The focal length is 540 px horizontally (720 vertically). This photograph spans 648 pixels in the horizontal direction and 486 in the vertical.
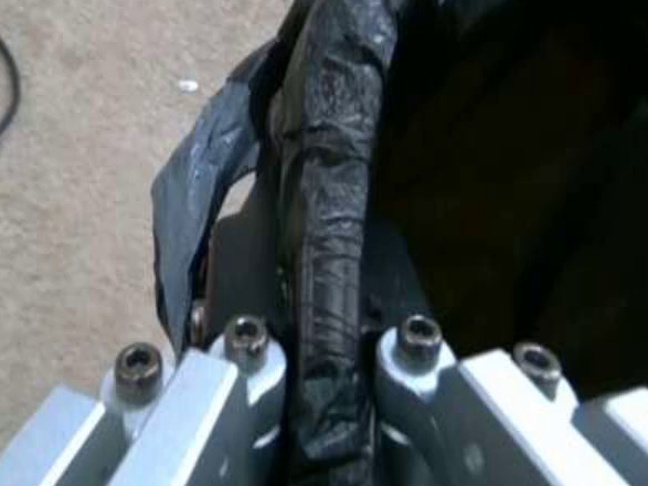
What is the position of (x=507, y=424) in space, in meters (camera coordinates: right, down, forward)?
(0.025, 0.019, 0.080)

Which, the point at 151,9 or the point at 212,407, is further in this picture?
the point at 151,9

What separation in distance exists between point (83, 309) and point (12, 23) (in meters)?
0.25

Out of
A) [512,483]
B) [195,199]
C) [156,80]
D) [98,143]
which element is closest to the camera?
[512,483]

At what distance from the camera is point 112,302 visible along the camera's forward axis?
0.45 metres

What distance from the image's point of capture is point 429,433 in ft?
0.32

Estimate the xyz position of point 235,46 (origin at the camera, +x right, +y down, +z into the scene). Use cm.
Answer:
(-10.6, -17.6, 62.9)

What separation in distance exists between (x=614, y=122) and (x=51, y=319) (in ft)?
1.32

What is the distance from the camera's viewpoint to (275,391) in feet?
0.31

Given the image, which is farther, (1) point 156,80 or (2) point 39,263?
(1) point 156,80

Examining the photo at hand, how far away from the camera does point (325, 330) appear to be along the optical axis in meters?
0.10

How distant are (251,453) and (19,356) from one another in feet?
1.27

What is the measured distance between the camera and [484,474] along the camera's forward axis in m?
0.09

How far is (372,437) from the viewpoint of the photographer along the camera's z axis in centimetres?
9.9

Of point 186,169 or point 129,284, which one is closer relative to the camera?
point 186,169

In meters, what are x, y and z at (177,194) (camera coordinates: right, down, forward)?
(-0.039, -0.009, 0.138)

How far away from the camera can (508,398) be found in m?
0.08

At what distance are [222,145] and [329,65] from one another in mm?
42

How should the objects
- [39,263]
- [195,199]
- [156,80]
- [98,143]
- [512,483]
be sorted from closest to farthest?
[512,483], [195,199], [39,263], [98,143], [156,80]

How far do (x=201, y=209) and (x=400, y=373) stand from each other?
0.06 metres

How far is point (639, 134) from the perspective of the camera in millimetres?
196

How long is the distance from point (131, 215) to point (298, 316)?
429 mm

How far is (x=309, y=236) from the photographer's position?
102 mm
